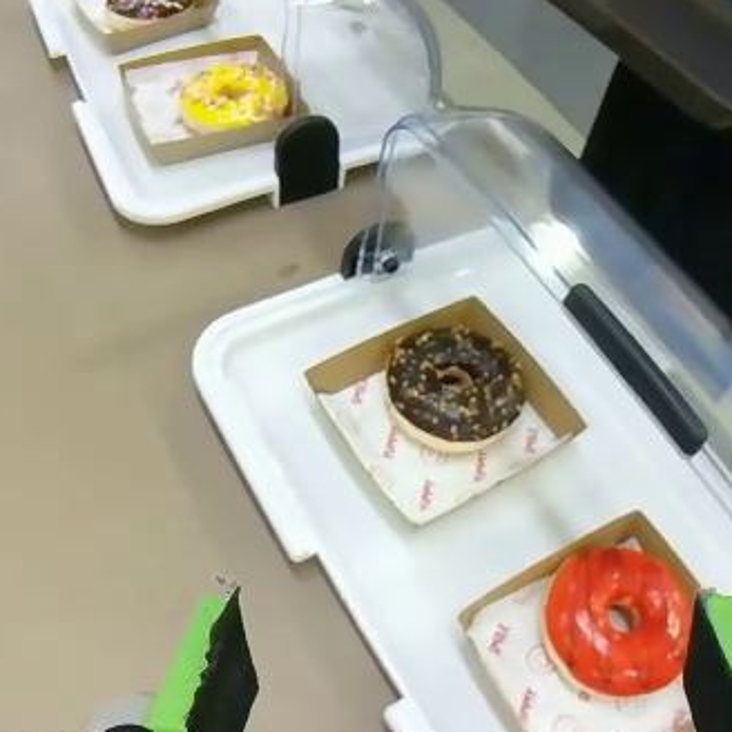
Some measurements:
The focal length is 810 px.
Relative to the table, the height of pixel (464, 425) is 4.3 centimetres.
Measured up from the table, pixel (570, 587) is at 4.5 centimetres.
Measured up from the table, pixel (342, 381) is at 1.8 centimetres.
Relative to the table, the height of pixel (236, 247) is 0.0 centimetres.
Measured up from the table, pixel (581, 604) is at 4.7 centimetres.
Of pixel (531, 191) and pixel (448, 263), pixel (448, 263) is lower.
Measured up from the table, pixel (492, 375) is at 4.3 centimetres.
